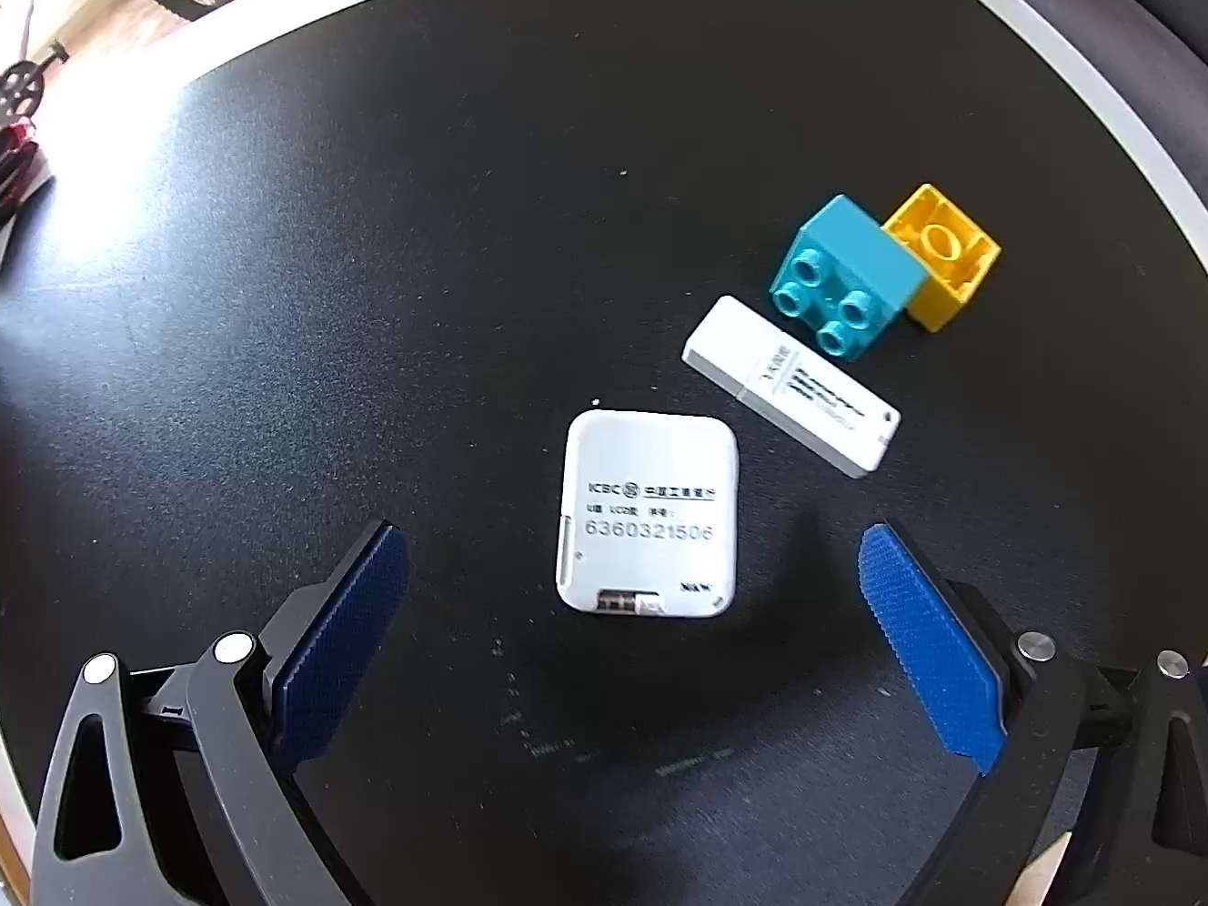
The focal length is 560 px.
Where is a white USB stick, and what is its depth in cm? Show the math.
Position in the image: (777, 377)
Edge pixels: (700, 324), (884, 450)
Size in pixels = √((884 - 700)² + (450 - 324)²) = 223 px
Physical size ≈ 5.7 cm
Distance = focal length × physical size / size in pixels = 560 × 5.7 / 223 = 14.3 cm
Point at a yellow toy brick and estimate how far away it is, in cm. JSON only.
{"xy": [954, 249], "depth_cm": 14.3}
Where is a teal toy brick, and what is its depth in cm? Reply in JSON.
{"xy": [848, 278], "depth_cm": 12.8}
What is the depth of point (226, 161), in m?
0.172
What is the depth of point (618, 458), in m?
0.127
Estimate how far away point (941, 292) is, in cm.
13.8
